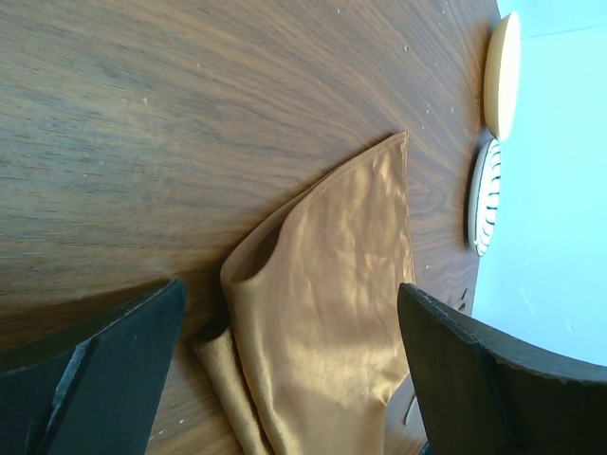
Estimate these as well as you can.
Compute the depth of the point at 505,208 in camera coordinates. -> 764 millimeters.
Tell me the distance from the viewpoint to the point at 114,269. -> 129 millimeters.
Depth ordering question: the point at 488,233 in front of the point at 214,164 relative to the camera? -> Nope.
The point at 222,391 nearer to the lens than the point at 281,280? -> Yep.
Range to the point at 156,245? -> 142 millimeters.
